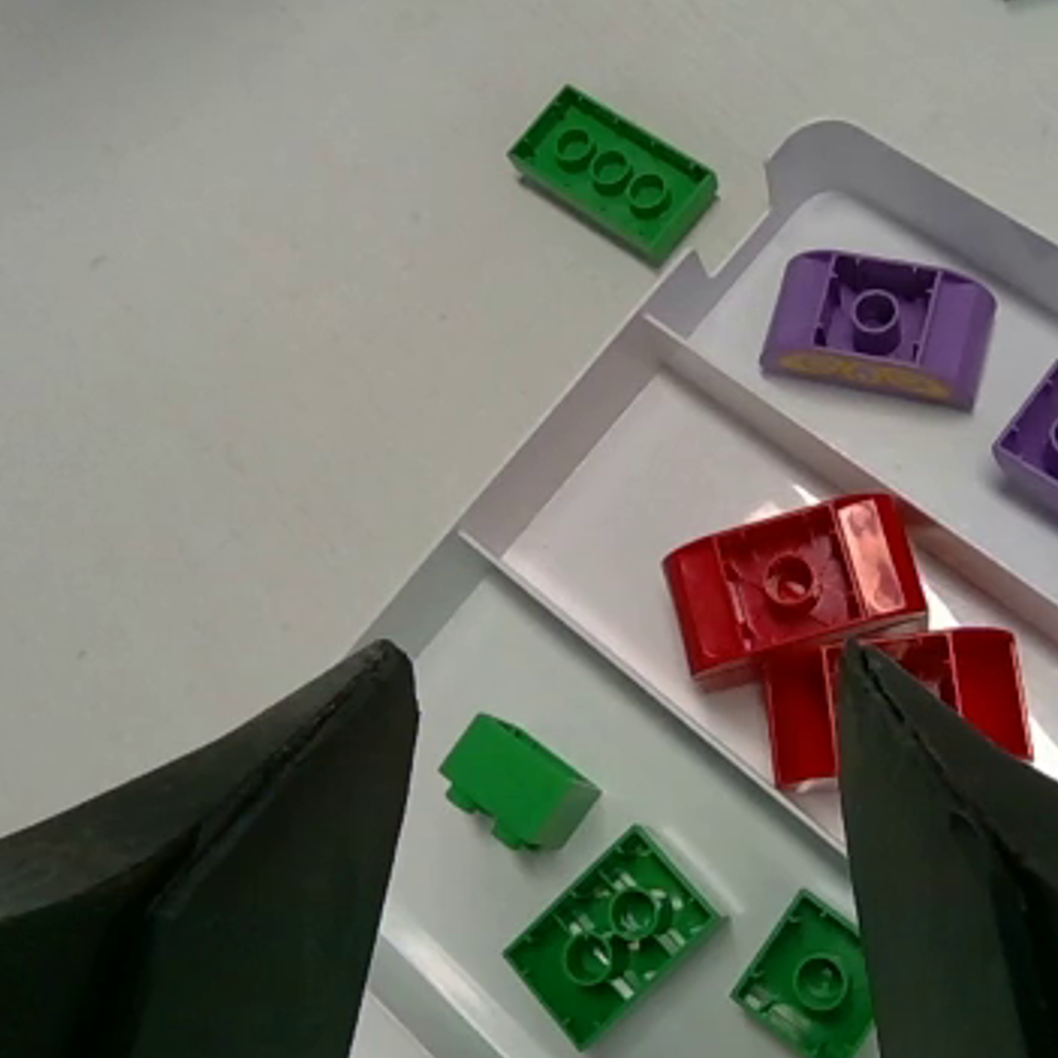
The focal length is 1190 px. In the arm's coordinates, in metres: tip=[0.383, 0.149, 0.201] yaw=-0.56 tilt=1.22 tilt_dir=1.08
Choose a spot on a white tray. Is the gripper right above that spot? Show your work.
White tray: at (535, 616)
Going straight down, the gripper lands at: (768, 818)
Gap right in the image ~ -0.068 m
Gap up in the image ~ 0.058 m
Image right, in the arm's axes = (cos(yaw), sin(yaw)) = (cos(-0.56), sin(-0.56)) = (0.847, -0.531)
Image up, in the arm's axes = (-sin(yaw), cos(yaw)) = (0.531, 0.847)
Move = gap right * image right + gap up * image up = -0.068 * (0.847, -0.531) + 0.058 * (0.531, 0.847) = (-0.027, 0.085) m
Target = tip + move = (0.383, 0.149) + (-0.027, 0.085) = (0.356, 0.234) m
Length of the move = sqrt((-0.027)**2 + 0.085**2) = 0.089 m
Lined up (within 0.02 m)? 0.089 >= 0.02, so no
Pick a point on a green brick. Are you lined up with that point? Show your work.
Green brick: at (595, 161)
Going straight down, the gripper lands at: (768, 818)
Gap right in the image ~ -0.052 m
Gap up in the image ~ 0.205 m
Image right, in the arm's axes = (cos(yaw), sin(yaw)) = (cos(-0.56), sin(-0.56)) = (0.847, -0.531)
Image up, in the arm's axes = (-sin(yaw), cos(yaw)) = (0.531, 0.847)
Move = gap right * image right + gap up * image up = -0.052 * (0.847, -0.531) + 0.205 * (0.531, 0.847) = (0.065, 0.201) m
Target = tip + move = (0.383, 0.149) + (0.065, 0.201) = (0.448, 0.350) m
Length of the move = sqrt(0.065**2 + 0.201**2) = 0.211 m
Lined up (within 0.02 m)? 0.211 >= 0.02, so no
